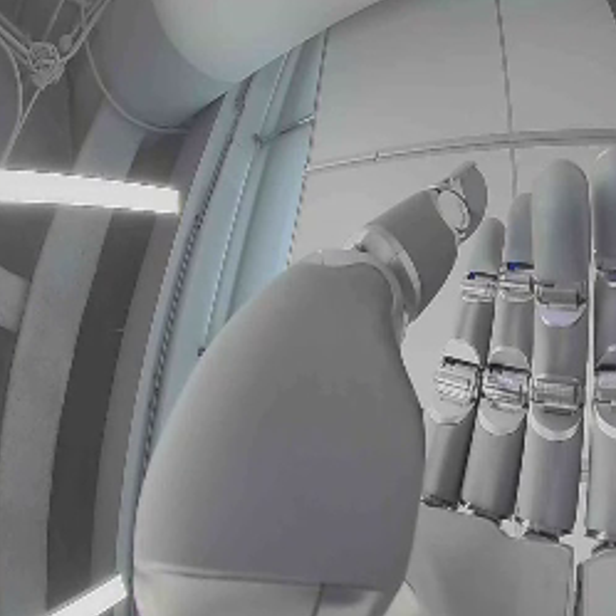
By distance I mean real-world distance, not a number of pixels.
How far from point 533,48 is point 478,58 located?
22.9cm

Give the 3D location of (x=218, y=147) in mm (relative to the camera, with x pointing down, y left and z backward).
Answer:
(-808, 594, -2079)

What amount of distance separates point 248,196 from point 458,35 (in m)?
1.490

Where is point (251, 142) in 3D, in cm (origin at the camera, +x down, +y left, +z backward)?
(-92.0, 42.8, -229.3)

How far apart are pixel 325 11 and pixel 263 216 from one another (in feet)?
3.400

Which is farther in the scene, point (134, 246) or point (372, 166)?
point (134, 246)

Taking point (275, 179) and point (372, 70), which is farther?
point (275, 179)

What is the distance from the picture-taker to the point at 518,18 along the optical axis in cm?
103.4

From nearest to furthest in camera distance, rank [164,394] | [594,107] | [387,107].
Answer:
[594,107], [387,107], [164,394]

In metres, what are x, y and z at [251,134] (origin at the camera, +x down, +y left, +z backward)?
(-0.962, 0.430, -2.285)

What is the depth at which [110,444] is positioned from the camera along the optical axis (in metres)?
1.640

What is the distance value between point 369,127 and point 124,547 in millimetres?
1950

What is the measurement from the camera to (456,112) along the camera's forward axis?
1114 mm

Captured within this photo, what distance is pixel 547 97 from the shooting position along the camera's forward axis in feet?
2.989

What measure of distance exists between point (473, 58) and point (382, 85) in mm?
414

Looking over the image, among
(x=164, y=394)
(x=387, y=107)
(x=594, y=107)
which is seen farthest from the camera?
(x=164, y=394)

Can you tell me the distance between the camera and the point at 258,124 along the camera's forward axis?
233.6cm

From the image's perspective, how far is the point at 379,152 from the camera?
1272 mm

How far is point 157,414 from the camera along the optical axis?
1.686 m

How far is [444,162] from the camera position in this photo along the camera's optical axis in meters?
1.094

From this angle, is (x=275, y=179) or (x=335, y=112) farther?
(x=275, y=179)

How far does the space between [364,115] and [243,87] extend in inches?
48.14

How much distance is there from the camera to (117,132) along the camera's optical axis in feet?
6.011
